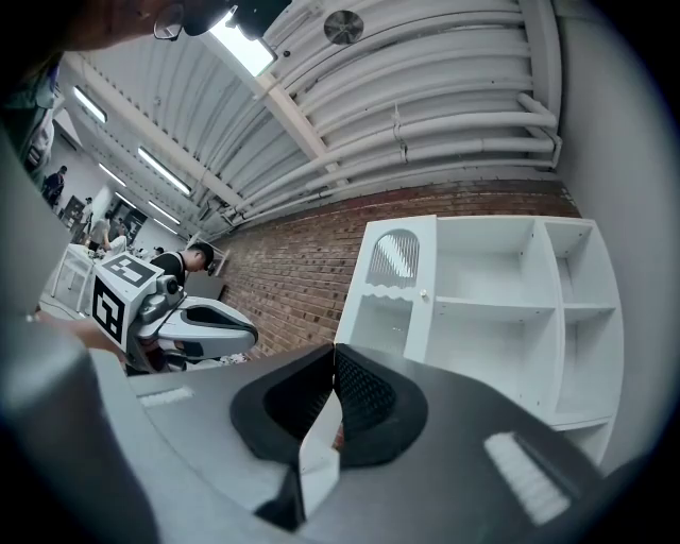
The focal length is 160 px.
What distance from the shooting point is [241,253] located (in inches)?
86.65

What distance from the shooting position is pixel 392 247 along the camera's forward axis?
60.7 centimetres

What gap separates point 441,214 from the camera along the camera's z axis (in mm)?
875

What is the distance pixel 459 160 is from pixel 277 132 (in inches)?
63.27

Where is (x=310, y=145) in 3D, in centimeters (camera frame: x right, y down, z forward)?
(-23.9, -105.7, 114.7)

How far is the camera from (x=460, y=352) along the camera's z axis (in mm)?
487

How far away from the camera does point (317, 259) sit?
1261 millimetres

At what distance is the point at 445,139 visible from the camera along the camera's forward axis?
2.384 feet

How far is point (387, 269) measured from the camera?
1.893 feet

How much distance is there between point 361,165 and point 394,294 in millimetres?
1002

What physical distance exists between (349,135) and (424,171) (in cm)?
75.1

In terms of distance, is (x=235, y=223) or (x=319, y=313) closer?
(x=319, y=313)

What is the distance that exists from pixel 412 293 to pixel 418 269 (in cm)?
8.7

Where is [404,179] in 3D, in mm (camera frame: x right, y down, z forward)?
(491, -687, 1070)

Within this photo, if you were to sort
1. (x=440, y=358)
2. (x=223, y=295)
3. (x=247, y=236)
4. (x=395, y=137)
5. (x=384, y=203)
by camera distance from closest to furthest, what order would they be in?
1. (x=440, y=358)
2. (x=395, y=137)
3. (x=384, y=203)
4. (x=223, y=295)
5. (x=247, y=236)

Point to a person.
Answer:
(197, 258)

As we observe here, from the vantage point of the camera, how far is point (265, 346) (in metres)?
1.126

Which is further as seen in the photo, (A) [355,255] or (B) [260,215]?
(B) [260,215]
